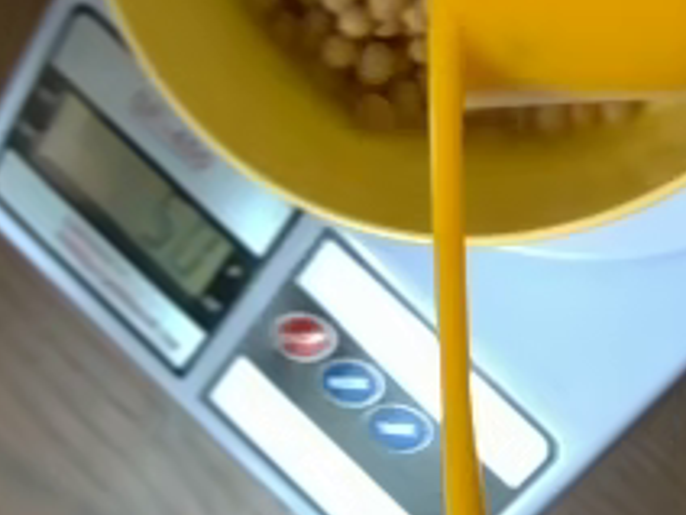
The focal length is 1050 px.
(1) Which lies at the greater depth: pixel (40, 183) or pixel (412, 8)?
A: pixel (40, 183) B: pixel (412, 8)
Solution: A
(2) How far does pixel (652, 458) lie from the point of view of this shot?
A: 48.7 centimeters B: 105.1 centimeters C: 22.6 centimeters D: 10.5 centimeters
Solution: C
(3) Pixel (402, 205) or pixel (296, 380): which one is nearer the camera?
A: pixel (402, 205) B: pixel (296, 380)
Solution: A
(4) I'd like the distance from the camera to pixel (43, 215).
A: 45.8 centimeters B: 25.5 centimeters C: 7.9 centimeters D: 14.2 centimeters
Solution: B
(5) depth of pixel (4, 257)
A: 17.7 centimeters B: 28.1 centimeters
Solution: B
